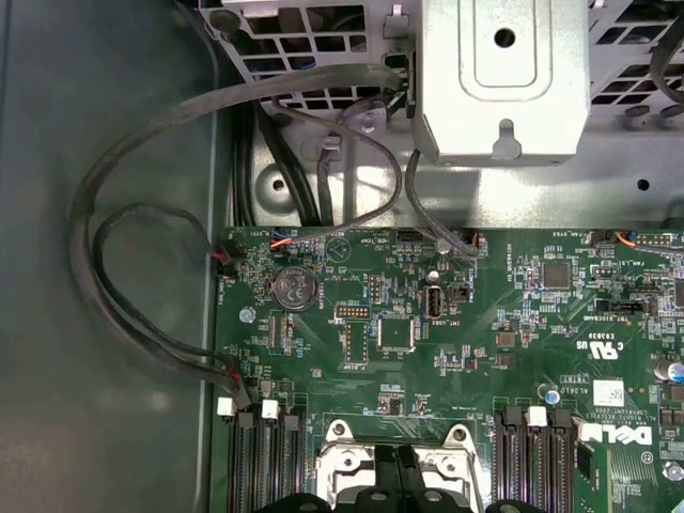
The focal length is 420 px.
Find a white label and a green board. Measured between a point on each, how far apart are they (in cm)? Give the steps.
White label: pixel (609, 390), depth ≈ 19.0 cm
Green board: pixel (571, 312), depth ≈ 19.4 cm
Offset across the image ≈ 3.8 cm
Depth offset = 19.4 − 19.0 = 0.4 cm
Straight-line distance = √(offset across the image² + depth offset²) = √(3.8² + 0.4²) = 3.8 cm
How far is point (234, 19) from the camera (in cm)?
14.6
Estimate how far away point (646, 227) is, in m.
0.207
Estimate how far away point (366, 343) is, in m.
0.202
